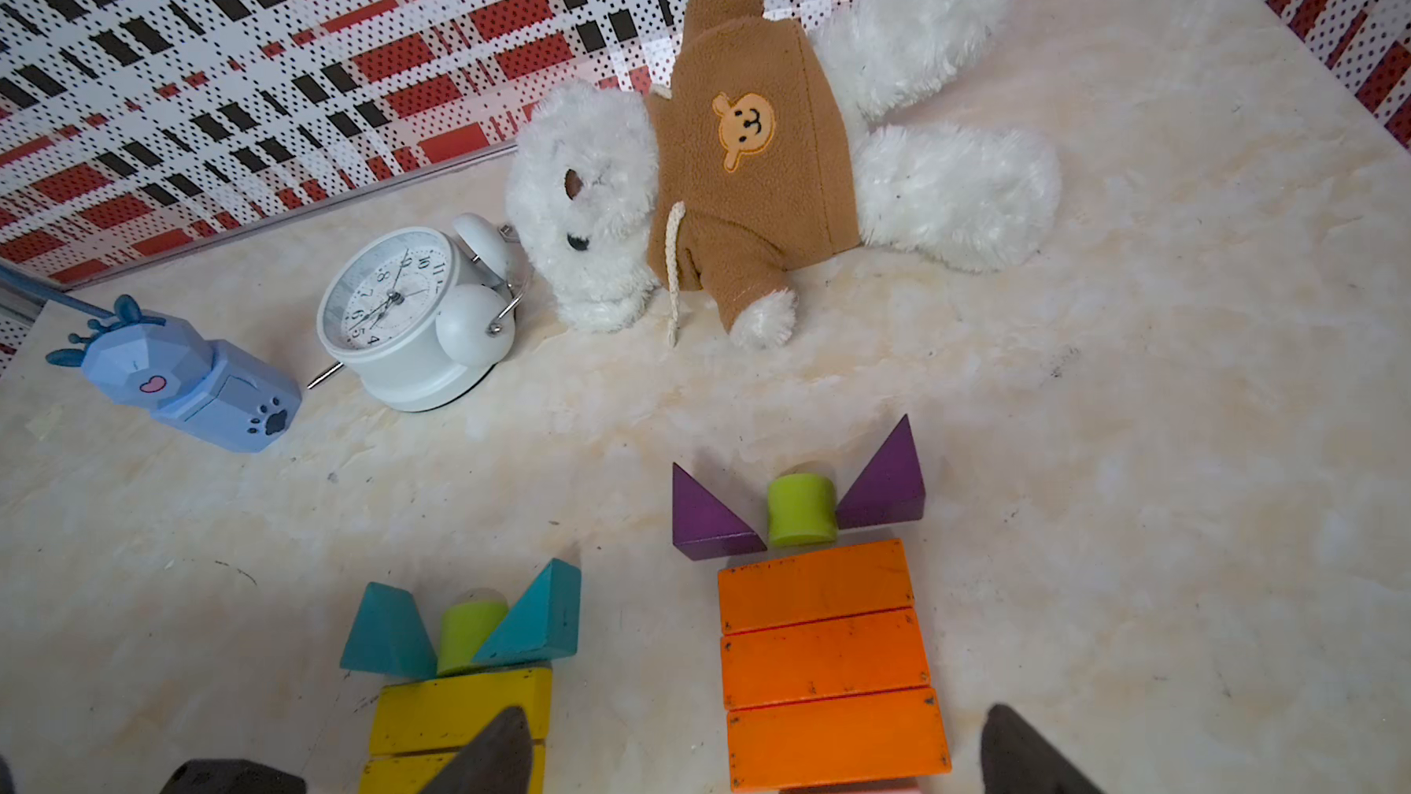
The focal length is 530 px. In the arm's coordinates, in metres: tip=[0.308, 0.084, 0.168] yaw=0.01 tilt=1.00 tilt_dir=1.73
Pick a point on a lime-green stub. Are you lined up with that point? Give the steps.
Lime-green stub: at (469, 634)
Spot straight below the gripper: (824, 759)
Gap right in the picture ≈ -0.181 m
Gap up in the picture ≈ 0.051 m
Picture right, in the arm's axes = (cos(yaw), sin(yaw)) = (cos(0.01), sin(0.01)) = (1.000, 0.010)
Picture up, in the arm's axes = (-sin(yaw), cos(yaw)) = (-0.010, 1.000)
Move = gap right × picture right + gap up × picture up = -0.181 × (1.000, 0.010) + 0.051 × (-0.010, 1.000) = (-0.182, 0.049) m
New position = tip + move = (0.308, 0.084) + (-0.182, 0.049) = (0.126, 0.133) m
Distance to move = √((-0.182)² + 0.049²) = 0.188 m
Lined up (within 0.02 m)? 0.188 ≥ 0.02, so no
